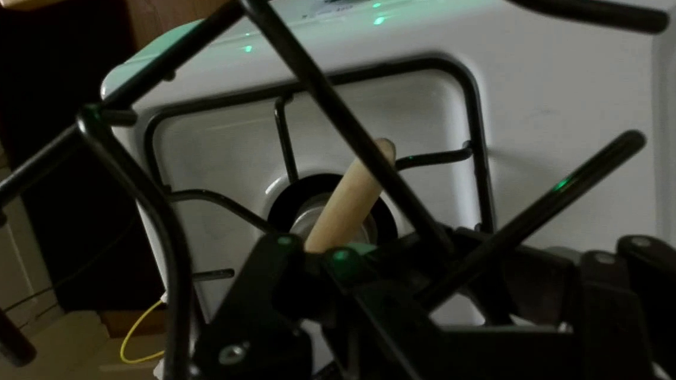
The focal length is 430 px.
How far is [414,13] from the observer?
0.838ft

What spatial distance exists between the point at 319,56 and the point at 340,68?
0.014m

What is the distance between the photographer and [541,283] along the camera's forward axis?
10.1 centimetres

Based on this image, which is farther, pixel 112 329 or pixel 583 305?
pixel 112 329

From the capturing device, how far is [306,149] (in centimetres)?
31.0

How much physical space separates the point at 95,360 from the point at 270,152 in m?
1.491

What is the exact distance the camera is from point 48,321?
1571 mm

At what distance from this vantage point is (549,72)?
24.8cm

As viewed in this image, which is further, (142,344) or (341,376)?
(142,344)

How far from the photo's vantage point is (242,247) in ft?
1.122

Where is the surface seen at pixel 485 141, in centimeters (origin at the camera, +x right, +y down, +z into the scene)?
(9.2, -3.0, 26.8)

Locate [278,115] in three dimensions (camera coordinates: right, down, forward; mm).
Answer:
(-35, -44, 261)

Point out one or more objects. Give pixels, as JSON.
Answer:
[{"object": "black metal grating", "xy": [347, 123]}]

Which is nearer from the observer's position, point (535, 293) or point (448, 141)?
point (535, 293)

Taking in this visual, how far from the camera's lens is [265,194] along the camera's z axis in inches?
12.88

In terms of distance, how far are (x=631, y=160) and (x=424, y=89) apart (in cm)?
12.9

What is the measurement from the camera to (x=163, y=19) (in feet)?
3.970
